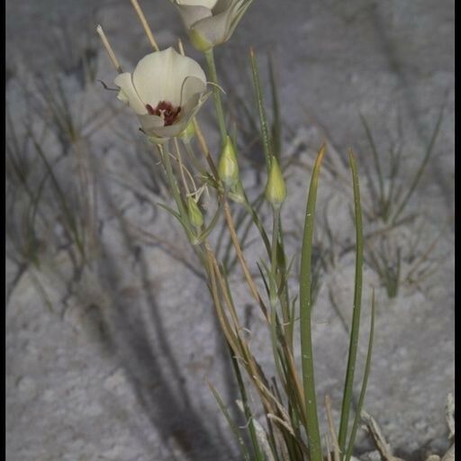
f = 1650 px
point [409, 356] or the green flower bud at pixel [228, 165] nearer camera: green flower bud at pixel [228, 165]
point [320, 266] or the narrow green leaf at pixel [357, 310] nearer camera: narrow green leaf at pixel [357, 310]
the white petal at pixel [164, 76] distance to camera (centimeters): 73
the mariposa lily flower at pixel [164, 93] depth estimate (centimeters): 73
